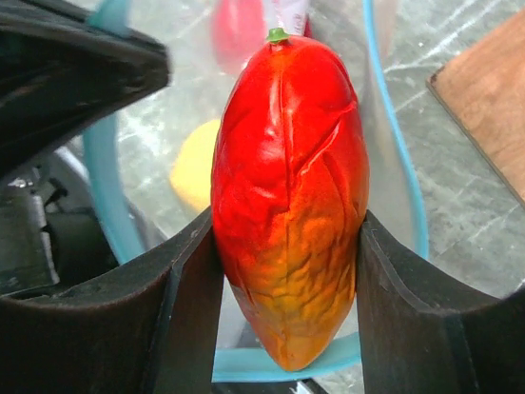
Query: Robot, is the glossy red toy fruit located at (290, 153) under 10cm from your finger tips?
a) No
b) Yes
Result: b
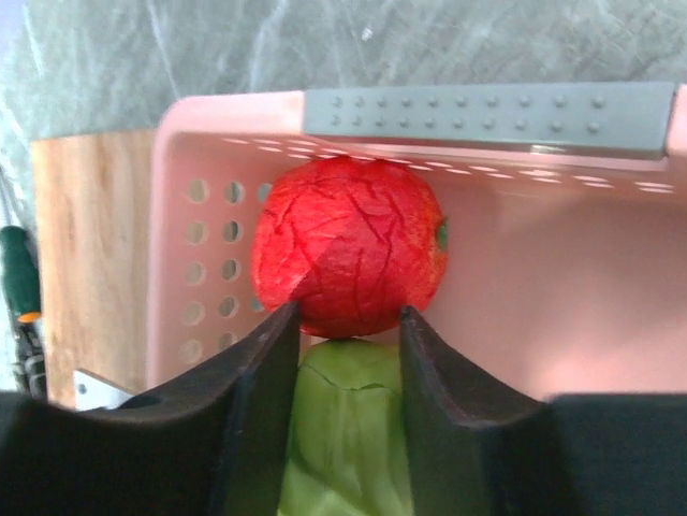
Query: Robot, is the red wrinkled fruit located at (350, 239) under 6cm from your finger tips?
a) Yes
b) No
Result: a
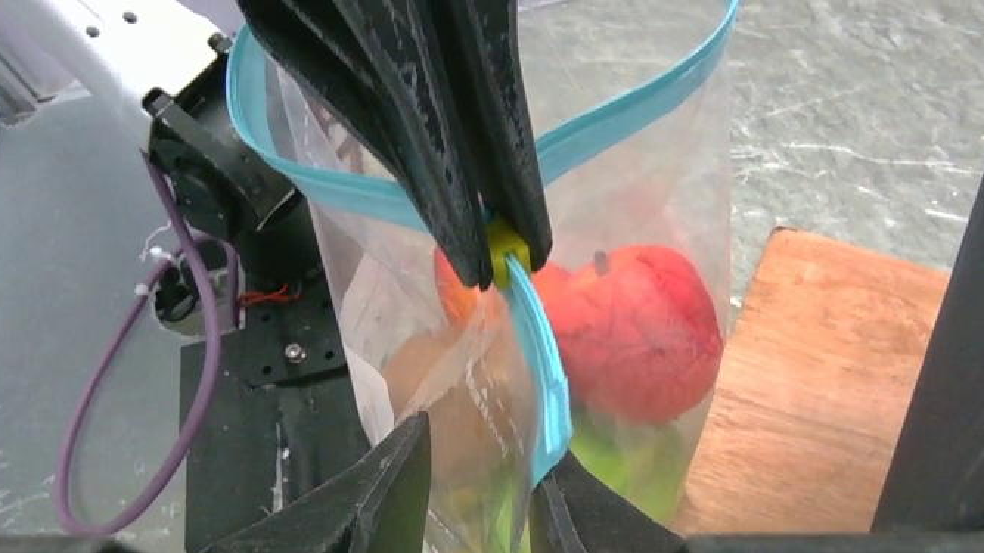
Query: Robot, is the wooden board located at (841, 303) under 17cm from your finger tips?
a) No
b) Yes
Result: a
